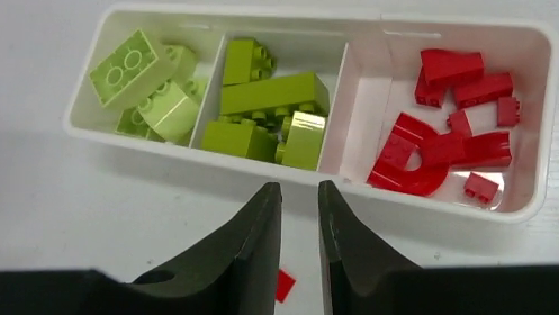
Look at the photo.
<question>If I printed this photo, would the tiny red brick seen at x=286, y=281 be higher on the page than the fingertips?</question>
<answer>No</answer>
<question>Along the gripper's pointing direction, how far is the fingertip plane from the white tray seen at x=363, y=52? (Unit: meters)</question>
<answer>~0.131 m</answer>
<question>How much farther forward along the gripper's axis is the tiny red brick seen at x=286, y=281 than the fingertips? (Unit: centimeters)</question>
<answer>~2.6 cm</answer>
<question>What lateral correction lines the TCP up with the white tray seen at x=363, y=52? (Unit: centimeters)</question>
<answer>Right: 3.6 cm</answer>
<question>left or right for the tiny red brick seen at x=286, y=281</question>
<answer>Left</answer>
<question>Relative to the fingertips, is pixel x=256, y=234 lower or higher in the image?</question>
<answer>Lower</answer>
